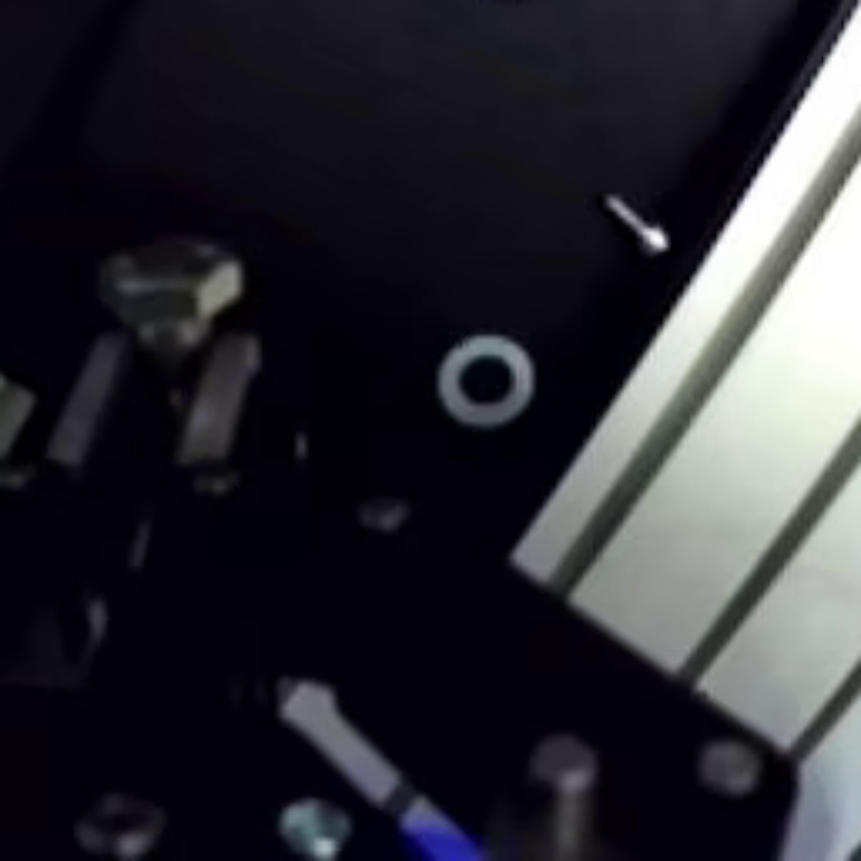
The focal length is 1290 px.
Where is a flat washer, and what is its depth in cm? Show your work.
Location: (487, 380)
Opposite edges: (437, 383), (534, 383)
Span in pixels = 534 - 437 = 97 px
Actual span ≈ 2.4 cm
Distance = focal length · actual span / span in pixels = 1290 · 2.4 / 97 = 31.9 cm
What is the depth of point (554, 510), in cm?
33.1
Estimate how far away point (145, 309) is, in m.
0.165
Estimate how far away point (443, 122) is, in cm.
29.9
